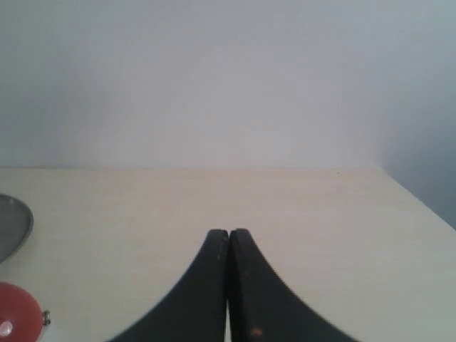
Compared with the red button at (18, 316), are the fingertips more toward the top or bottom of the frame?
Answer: The fingertips are closer to the top edge than the red button at (18, 316).
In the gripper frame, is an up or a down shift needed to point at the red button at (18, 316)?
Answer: Move the gripper down.
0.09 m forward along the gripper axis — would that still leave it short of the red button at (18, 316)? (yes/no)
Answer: no
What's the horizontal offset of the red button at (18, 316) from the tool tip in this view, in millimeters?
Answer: I'd say 112 mm left.
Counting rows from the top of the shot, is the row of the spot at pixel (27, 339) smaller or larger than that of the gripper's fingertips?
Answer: The row number is larger for the spot at pixel (27, 339).
